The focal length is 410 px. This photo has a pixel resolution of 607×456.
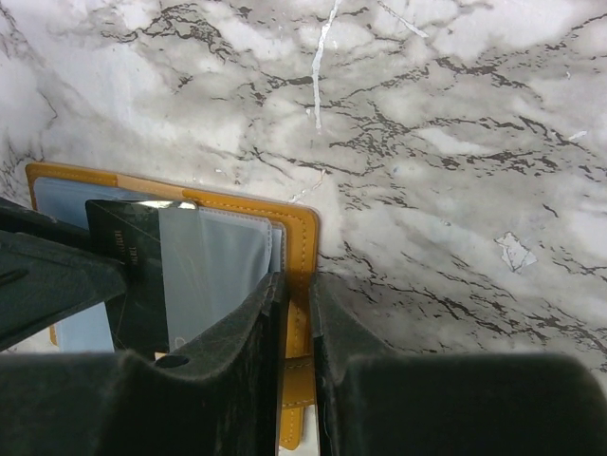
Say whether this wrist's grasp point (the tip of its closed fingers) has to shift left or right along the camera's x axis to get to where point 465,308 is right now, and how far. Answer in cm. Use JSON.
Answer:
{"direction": "right", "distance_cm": 5.3}

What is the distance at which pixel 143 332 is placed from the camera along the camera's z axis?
0.186 meters

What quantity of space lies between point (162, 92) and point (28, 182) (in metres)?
0.101

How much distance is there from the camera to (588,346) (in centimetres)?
11.5

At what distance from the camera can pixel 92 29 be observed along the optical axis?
6.89 inches

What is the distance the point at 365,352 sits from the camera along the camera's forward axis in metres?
0.078

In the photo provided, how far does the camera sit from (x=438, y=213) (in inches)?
4.96

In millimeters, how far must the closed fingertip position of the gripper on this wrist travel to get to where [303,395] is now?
49

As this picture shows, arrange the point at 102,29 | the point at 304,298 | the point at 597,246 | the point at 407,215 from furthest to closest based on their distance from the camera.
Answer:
the point at 102,29 → the point at 304,298 → the point at 407,215 → the point at 597,246

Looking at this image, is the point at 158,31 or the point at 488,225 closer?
the point at 488,225

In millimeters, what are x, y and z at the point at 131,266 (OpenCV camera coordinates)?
(-74, 17, 178)

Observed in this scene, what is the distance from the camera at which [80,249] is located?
0.166 m

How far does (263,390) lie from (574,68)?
108mm

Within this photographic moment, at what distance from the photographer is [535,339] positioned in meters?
0.121

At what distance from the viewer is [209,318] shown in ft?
0.559

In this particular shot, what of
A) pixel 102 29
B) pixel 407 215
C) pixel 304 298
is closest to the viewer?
pixel 407 215

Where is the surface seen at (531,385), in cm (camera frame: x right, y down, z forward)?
(1.8, 1.2, 3.2)

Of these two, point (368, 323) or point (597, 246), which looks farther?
point (368, 323)

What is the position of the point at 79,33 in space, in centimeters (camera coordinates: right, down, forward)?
(-9.7, -8.4, 17.9)

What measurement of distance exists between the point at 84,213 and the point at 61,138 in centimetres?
4.4

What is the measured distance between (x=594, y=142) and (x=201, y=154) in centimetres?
13.0

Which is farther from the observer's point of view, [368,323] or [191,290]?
[191,290]

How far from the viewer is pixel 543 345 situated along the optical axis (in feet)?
0.394

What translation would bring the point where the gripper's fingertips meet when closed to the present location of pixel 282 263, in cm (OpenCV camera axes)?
(-0.6, -0.7, 0.2)

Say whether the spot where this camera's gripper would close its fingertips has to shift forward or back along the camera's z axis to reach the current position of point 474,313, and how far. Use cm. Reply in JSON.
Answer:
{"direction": "back", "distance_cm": 2.1}

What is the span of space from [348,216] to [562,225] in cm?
6.3

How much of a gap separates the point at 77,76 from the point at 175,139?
62 millimetres
